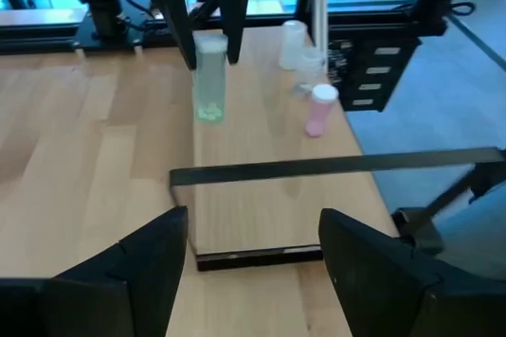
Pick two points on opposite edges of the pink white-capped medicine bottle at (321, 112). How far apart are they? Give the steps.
Real size ≈ 6.6 cm
Endpoints: (317, 137), (326, 84)
Size in the image = √((326 − 317)² + (137 − 84)²) = 54 px
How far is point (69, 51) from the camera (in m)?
0.580
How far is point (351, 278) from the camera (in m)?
0.084
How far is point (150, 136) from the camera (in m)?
0.445
